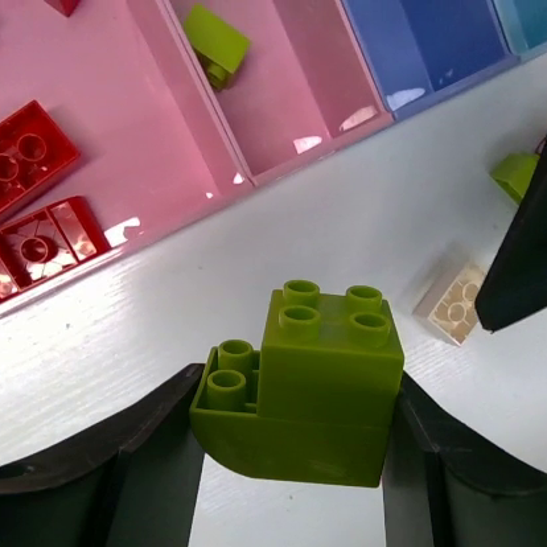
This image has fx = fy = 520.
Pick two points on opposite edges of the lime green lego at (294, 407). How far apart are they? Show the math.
Physical size ≈ 5.1 cm
Edges: (288, 480), (307, 282)
Size in pixels = √((307 − 288)² + (480 − 282)²) = 199 px
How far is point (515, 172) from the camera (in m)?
0.314
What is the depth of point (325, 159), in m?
0.311
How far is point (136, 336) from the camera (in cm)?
29.4
